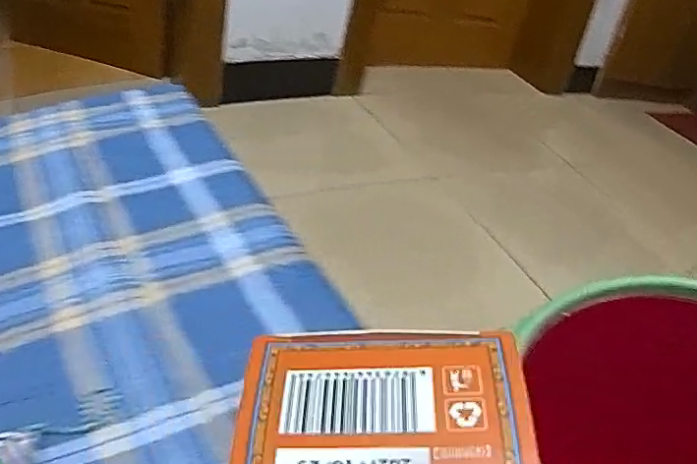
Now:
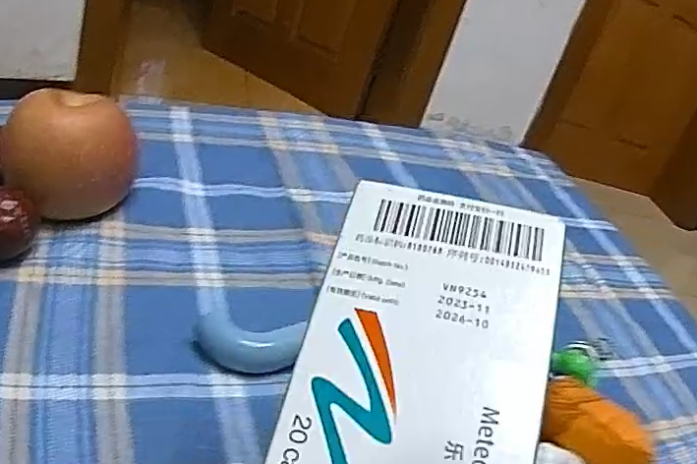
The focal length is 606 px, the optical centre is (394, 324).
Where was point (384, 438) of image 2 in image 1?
out of view
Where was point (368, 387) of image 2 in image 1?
out of view
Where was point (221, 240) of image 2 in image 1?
out of view
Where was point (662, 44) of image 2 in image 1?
out of view
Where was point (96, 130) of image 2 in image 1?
out of view
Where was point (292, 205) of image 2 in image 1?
out of view
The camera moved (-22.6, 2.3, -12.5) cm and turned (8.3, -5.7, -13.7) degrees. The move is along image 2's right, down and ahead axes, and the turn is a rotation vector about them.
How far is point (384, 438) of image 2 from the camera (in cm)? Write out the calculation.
In image 1: out of view, so can't triangulate
Depth ≈ 10.9 cm
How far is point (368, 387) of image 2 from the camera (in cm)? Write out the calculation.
In image 1: out of view, so can't triangulate
Depth ≈ 11.3 cm
